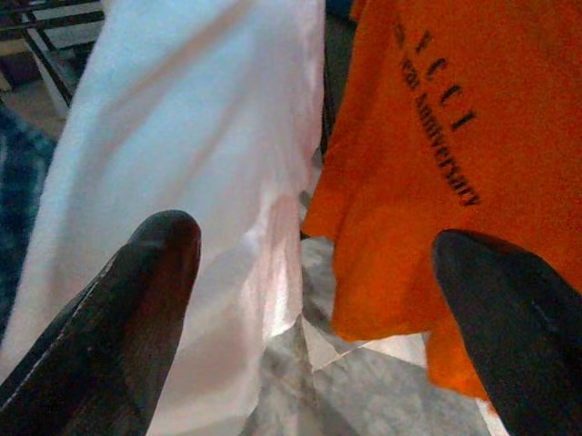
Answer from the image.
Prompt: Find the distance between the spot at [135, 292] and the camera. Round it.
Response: Estimated at 7 cm.

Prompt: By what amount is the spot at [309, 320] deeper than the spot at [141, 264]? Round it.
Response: It's 70 cm deeper.

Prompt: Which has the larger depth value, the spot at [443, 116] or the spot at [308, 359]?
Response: That would be the spot at [308, 359].

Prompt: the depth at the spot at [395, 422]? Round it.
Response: 65 cm, roughly.

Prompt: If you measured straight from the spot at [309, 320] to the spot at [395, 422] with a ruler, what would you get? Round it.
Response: Best guess: 24 cm.

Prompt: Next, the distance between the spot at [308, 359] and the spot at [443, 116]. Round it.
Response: They're about 56 cm apart.

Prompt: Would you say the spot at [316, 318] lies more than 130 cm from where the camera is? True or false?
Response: False.

